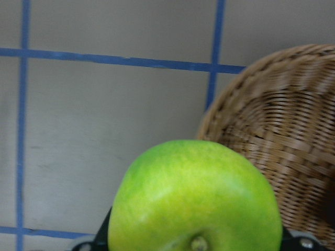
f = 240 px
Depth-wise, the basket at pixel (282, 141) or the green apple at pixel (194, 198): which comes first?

The green apple.

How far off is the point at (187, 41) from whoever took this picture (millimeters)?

294 millimeters.

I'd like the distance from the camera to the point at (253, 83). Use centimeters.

24.8 centimeters.

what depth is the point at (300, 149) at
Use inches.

11.9 inches.

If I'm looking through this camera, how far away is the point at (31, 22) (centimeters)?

29.3 centimeters.

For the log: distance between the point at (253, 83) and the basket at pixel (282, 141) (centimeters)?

9.9 centimeters.

